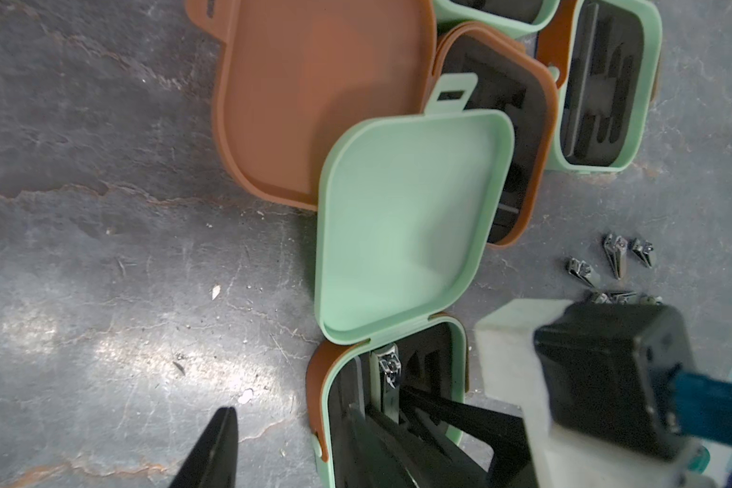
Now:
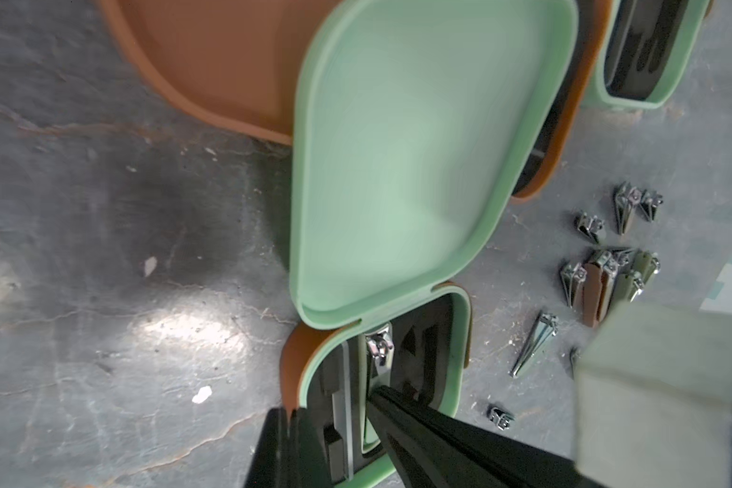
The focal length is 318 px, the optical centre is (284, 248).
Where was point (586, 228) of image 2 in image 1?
[576, 272]
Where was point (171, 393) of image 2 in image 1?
[223, 392]
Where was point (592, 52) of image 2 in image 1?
[548, 134]
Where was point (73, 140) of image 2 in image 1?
[177, 208]
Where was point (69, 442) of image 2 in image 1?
[150, 424]
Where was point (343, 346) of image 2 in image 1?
[357, 361]
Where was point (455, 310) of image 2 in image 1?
[453, 340]
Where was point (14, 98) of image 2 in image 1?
[147, 184]
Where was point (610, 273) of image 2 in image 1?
hidden
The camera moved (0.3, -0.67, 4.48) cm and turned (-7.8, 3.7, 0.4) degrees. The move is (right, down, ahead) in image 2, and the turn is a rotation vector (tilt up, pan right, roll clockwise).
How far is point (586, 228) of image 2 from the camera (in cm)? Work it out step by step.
In image 1: (576, 272)
Lens distortion: small
With the camera's turn undone = (576, 272) rotated by (7.8, -3.7, -0.4) degrees = (540, 227)
Disparity in x = 540 - 586 = -46 px
Pixels from centre = 540 - 284 = 256 px
Depth = (focal length × move right - pixels from centre × move ahead) / disparity = (318 × 0.3 - 256 × 4.48) / (-46) = (95.4 - 1146.88) / (-46) = -1051.48 / (-46) = 22.9 cm
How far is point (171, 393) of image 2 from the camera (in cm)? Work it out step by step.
In image 1: (223, 392)
Lens distortion: small, but non-square pixels can throw off triangulation
Estimated depth ≈ 12.8 cm
